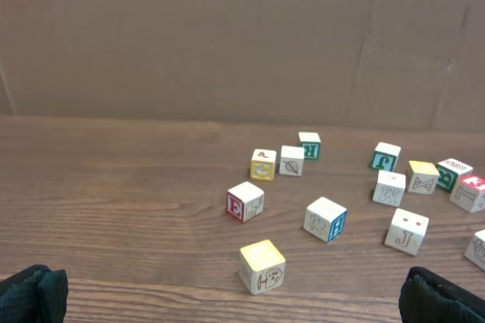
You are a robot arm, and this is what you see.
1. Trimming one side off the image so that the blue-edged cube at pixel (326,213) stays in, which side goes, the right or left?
left
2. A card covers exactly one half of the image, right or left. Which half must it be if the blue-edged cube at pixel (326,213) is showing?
left
